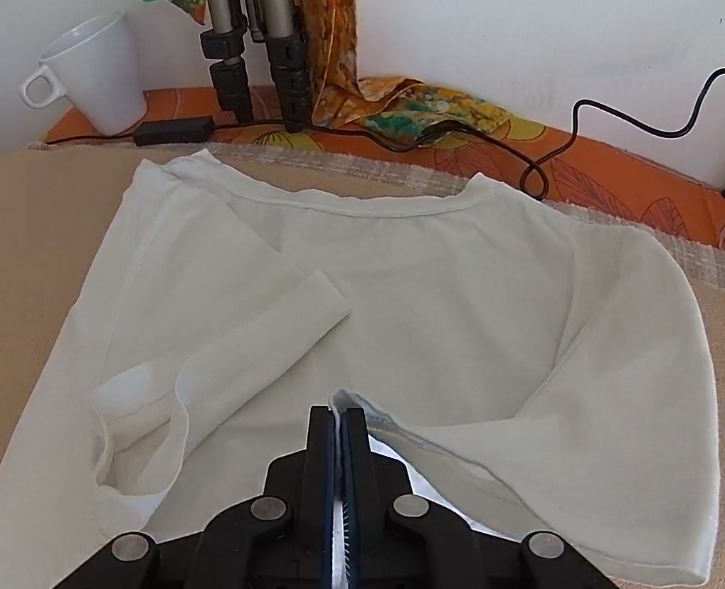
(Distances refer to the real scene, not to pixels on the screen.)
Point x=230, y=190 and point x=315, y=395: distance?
5.3 in
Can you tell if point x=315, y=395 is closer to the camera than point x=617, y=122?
yes
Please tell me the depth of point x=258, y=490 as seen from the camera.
6.0 in
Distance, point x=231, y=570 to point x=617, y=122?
13.0 in
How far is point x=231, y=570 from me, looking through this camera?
2.4 in
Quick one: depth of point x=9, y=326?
8.1 in
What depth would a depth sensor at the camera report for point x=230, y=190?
9.5 in
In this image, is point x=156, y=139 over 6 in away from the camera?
yes
